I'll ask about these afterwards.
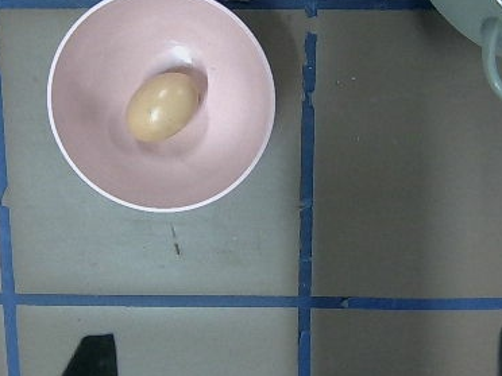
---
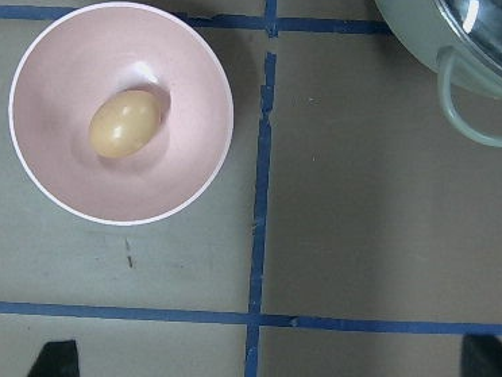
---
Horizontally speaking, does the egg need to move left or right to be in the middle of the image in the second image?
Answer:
right
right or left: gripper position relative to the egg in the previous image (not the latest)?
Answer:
right
